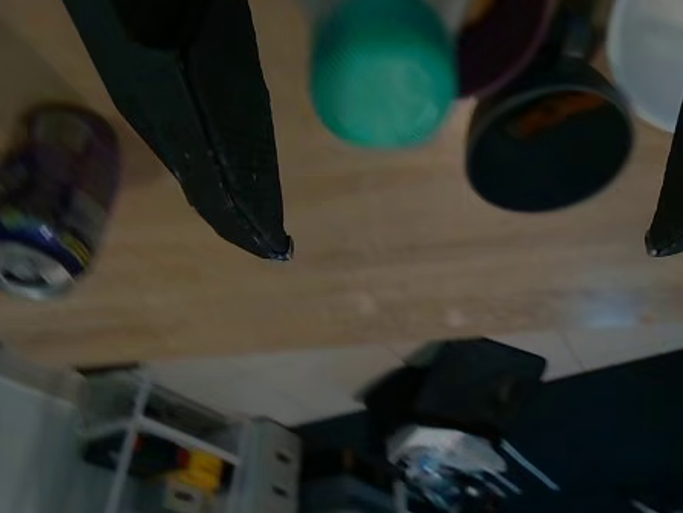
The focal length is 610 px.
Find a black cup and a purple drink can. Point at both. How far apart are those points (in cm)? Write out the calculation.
Black cup: pixel (550, 133), depth ≈ 37.4 cm
Purple drink can: pixel (45, 195), depth ≈ 36.9 cm
Gap across the image ≈ 31.1 cm
Depth gap = 37.4 − 36.9 = 0.5 cm
Straight-line distance = √(gap across the image² + depth gap²) = √(31.1² + 0.5²) = 31.1 cm
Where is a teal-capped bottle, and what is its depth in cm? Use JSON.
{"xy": [383, 66], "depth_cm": 12.4}
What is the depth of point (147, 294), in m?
0.594
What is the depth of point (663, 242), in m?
0.107
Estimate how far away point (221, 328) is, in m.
0.650
